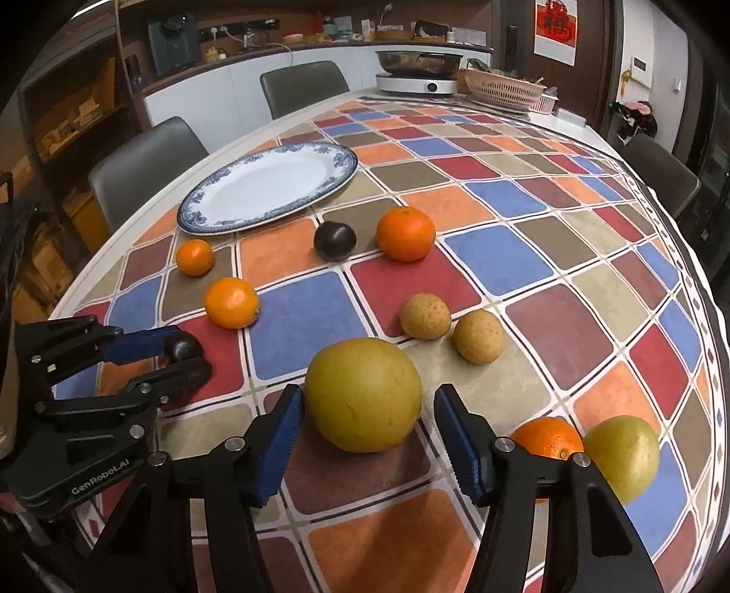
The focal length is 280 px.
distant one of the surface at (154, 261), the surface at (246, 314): the surface at (154, 261)
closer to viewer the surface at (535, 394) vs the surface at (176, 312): the surface at (535, 394)
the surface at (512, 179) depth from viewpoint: 27 cm
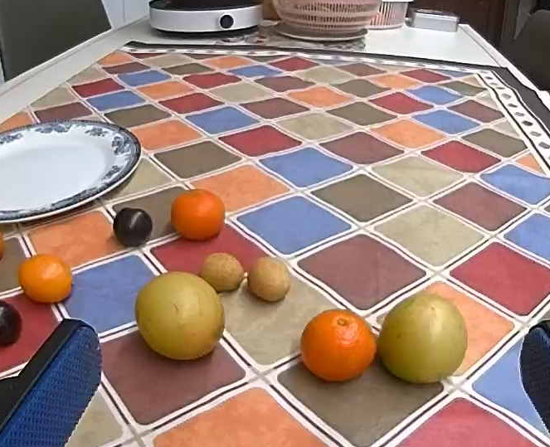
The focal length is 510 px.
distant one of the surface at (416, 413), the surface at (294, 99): the surface at (294, 99)
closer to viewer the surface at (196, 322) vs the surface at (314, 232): the surface at (196, 322)
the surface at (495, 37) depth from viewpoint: 230 cm
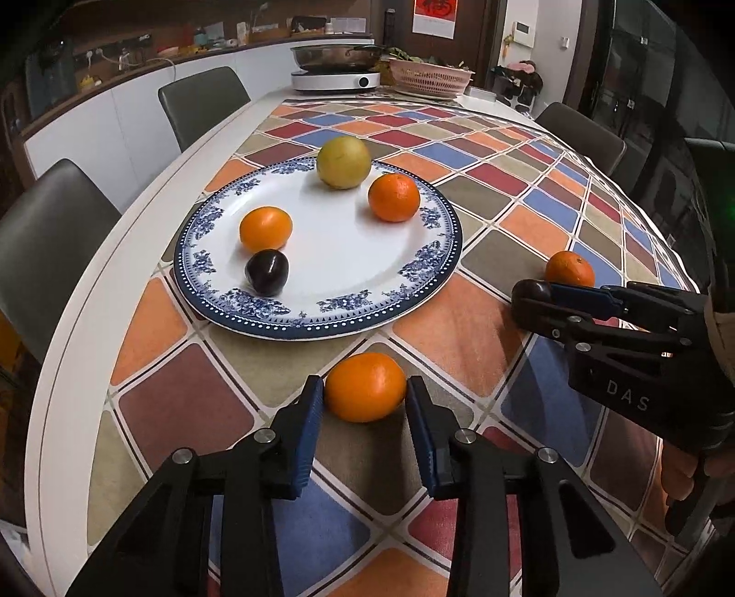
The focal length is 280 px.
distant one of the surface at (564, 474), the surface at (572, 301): the surface at (572, 301)
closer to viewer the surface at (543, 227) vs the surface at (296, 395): the surface at (296, 395)
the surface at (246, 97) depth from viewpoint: 69 cm
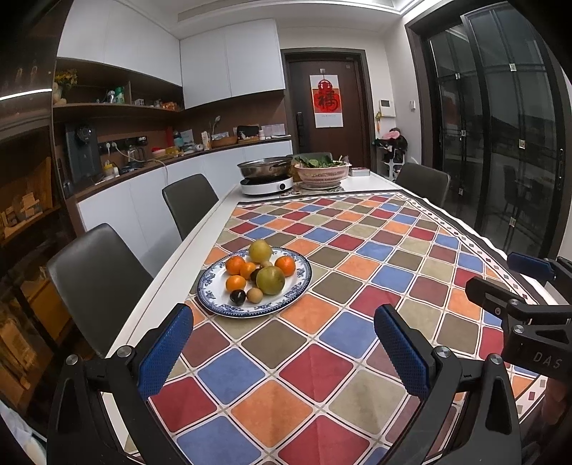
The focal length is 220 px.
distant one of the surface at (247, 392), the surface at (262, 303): the surface at (262, 303)
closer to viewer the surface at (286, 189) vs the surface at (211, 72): the surface at (286, 189)
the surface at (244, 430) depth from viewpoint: 17 cm
